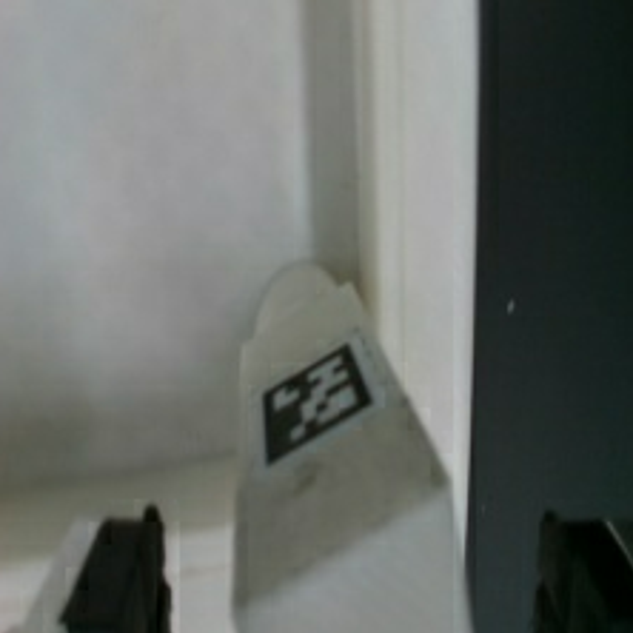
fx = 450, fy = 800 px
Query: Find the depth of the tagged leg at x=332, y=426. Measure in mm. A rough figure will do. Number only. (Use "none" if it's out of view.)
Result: 81
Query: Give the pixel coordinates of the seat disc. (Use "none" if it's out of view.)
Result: none
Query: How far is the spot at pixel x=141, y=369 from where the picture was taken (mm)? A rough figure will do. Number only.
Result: 142
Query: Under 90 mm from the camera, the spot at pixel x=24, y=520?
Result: No
